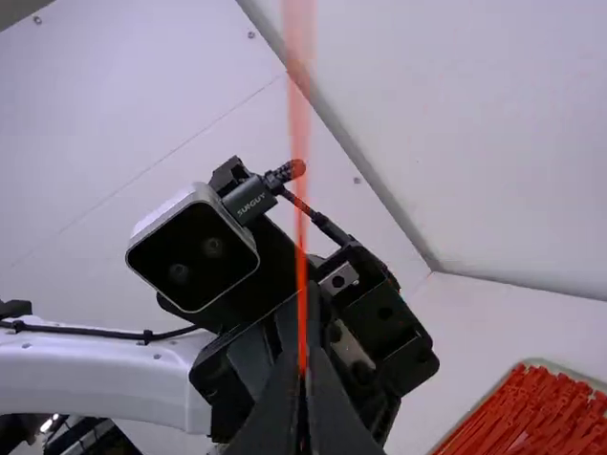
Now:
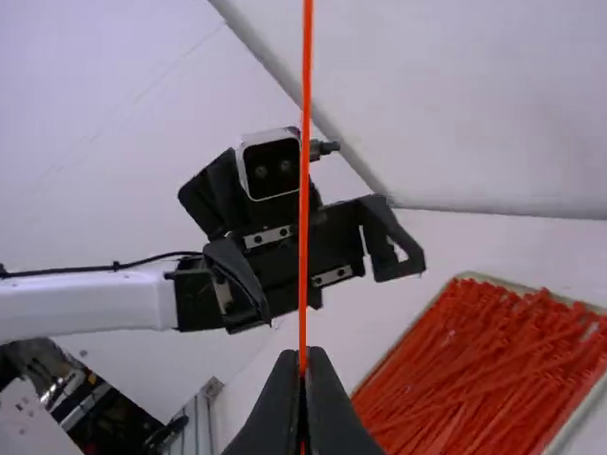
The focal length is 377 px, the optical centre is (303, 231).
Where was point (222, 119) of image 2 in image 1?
[273, 163]
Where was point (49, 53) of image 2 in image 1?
[117, 87]
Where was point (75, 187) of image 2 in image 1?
[120, 217]
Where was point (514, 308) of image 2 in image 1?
[606, 413]
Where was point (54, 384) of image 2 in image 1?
[57, 414]
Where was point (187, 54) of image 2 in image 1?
[247, 99]
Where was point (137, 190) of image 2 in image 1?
hidden
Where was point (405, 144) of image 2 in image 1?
[464, 208]
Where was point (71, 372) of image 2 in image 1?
hidden
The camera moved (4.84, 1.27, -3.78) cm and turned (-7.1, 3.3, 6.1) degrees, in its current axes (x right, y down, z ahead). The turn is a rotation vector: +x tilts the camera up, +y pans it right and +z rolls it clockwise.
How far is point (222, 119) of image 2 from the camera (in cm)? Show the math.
In image 1: (273, 163)
Lens distortion: small
Corrected for the turn = (273, 163) rotated by (7.1, -3.3, -6.1) degrees = (240, 118)
Parallax in x = 240 - 222 = 18 px
Pixels from centre = 240 - 303 = -63 px
Depth = (focal length · move right - pixels from centre · move ahead) / parallax = (377 · 4.84 - (-63) · (-3.78)) / 18 = (1824.68 - 238.14) / 18 = 1586.54 / 18 = 88.1 cm
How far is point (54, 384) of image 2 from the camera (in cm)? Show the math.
In image 1: (57, 414)
Lens distortion: small
Corrected for the turn = (57, 414) rotated by (7.1, -3.3, -6.1) degrees = (58, 390)
Parallax in y = 390 - 384 = 6 px, too small to triangulate
Depth ≈ 180.6 cm
